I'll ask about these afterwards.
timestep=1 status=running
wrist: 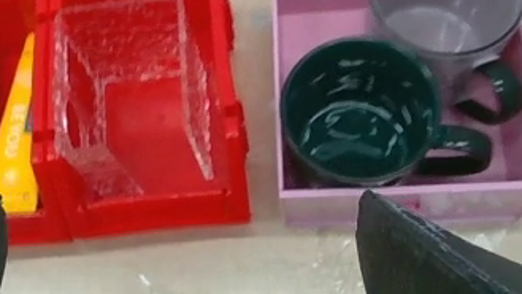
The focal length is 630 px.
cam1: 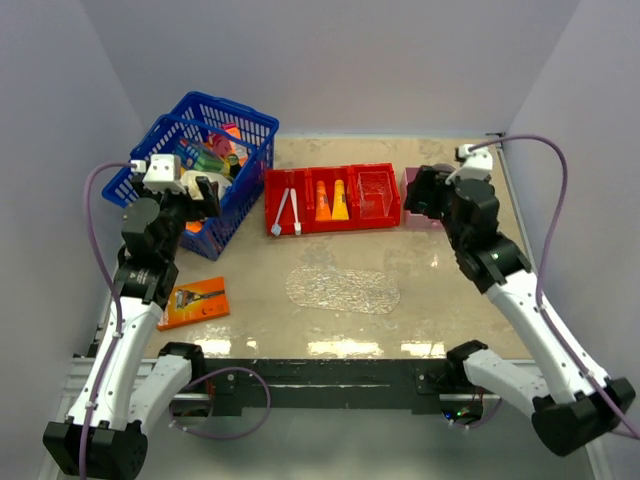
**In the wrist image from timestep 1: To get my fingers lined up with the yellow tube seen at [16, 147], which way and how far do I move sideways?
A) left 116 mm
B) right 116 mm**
A)

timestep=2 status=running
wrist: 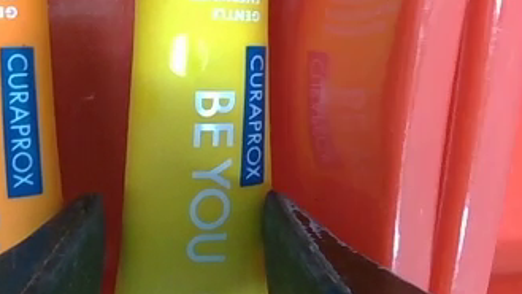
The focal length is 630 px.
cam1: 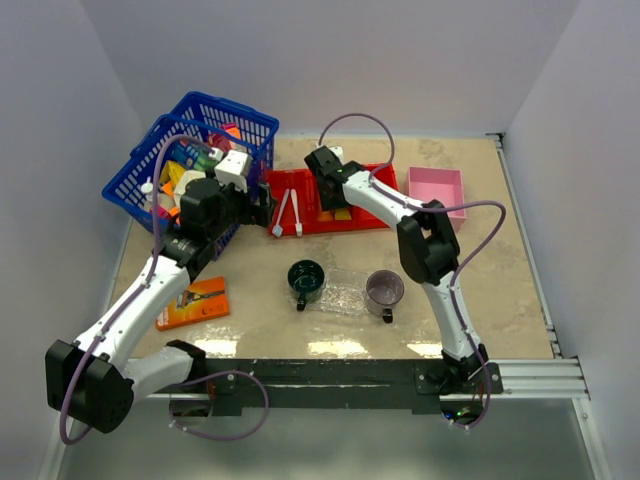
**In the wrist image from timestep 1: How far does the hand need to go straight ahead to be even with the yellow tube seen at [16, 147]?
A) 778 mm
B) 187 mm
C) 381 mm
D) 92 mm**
B)

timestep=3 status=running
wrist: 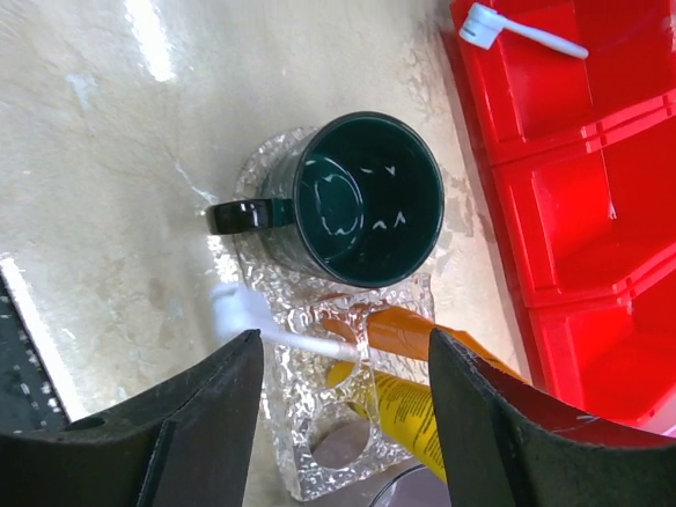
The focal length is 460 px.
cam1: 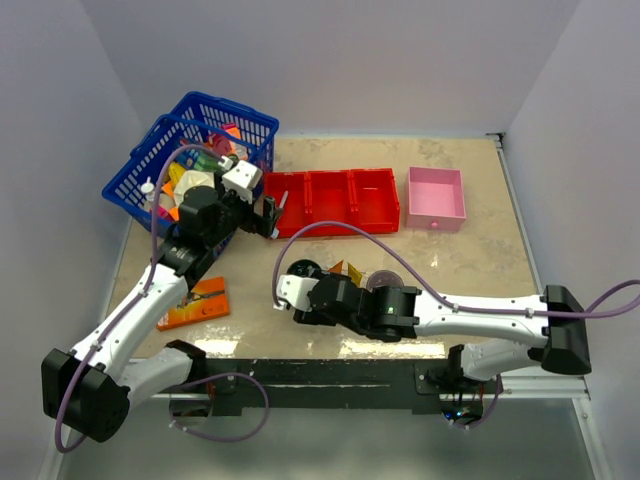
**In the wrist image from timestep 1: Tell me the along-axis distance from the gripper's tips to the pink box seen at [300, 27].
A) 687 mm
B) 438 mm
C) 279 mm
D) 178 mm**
C)

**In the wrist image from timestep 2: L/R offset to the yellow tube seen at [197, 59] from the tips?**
Right 4 mm.

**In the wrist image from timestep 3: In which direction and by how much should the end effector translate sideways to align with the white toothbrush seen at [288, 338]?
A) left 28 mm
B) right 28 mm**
A)

